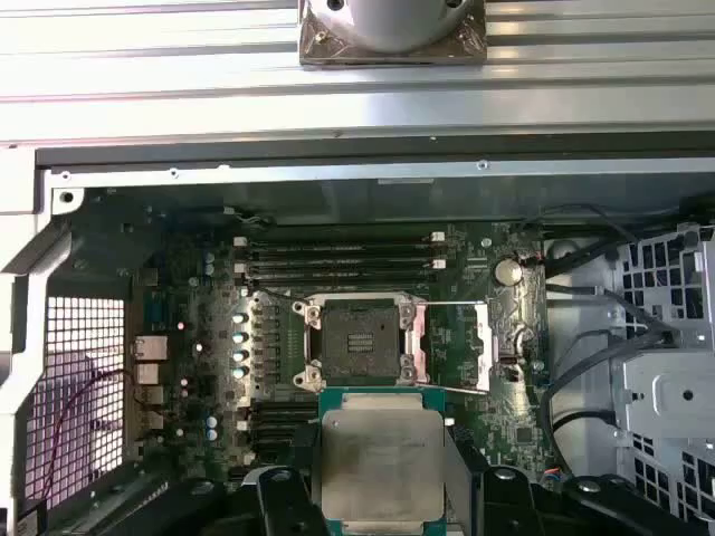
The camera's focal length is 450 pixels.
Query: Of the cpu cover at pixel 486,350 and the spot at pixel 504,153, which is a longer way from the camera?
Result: The cpu cover at pixel 486,350 is deeper.
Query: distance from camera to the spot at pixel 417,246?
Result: It's 0.339 m away.
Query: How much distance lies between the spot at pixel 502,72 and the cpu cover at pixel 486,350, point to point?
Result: Estimated: 0.240 m.
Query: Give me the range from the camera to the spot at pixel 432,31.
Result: 0.351 m, roughly.
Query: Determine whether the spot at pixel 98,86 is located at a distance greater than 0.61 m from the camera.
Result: no
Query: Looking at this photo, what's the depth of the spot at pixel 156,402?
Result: Close to 0.322 m.
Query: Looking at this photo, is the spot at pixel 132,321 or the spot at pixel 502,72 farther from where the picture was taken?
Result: The more distant is the spot at pixel 502,72.
